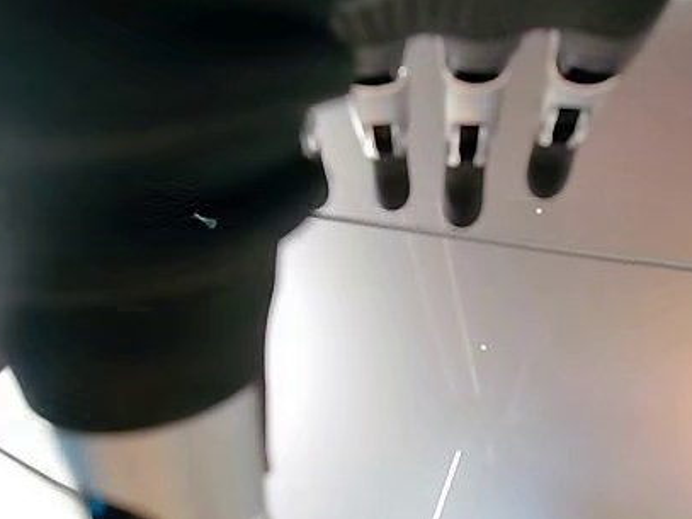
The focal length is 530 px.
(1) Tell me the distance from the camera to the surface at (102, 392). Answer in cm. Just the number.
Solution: 6.4
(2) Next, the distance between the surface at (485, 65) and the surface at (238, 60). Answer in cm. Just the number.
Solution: 10.6
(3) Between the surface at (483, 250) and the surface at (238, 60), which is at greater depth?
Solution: surface at (483, 250)
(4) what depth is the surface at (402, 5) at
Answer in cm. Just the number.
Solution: 7.0
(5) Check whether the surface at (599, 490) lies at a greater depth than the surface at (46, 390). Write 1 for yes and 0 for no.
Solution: 1
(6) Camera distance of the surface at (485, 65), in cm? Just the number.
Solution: 14.5
